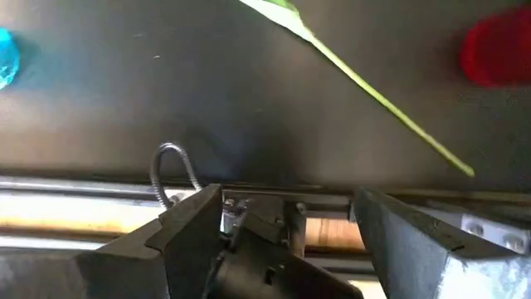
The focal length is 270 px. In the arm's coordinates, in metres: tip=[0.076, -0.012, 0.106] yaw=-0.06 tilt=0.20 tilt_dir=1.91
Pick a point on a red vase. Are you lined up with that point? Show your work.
Red vase: pixel (496, 46)
Spot straight below the gripper: (291, 151)
Gap right in the picture: about 0.133 m
Gap up in the picture: about 0.075 m
Picture right, in the arm's axes = (cos(yaw), sin(yaw)) = (cos(-0.06), sin(-0.06)) = (0.998, -0.060)
Picture up, in the arm's axes = (-sin(yaw), cos(yaw)) = (0.060, 0.998)
Move = gap right * picture right + gap up * picture up = 0.133 * (0.998, -0.060) + 0.075 * (0.060, 0.998) = (0.137, 0.067) m
Goal = tip + move = (0.076, -0.012) + (0.137, 0.067) = (0.213, 0.055) m
Length of the move = sqrt(0.137^2 + 0.067^2) = 0.153 m
Lined up (within 0.02 m)? 0.153 >= 0.02, so no
